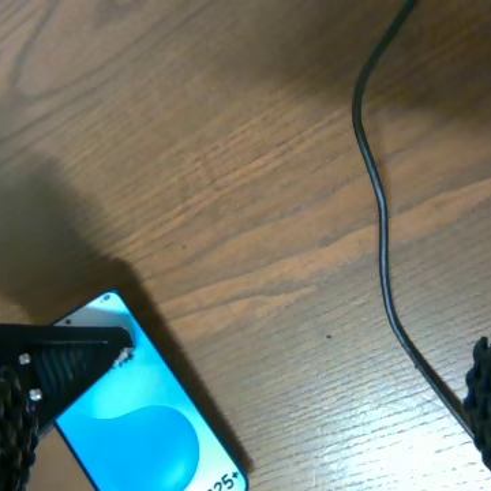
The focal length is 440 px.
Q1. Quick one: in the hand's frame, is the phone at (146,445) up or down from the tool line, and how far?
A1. 6.9 in down

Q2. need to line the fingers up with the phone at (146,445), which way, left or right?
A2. left

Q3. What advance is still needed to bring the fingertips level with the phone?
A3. 5.5 in

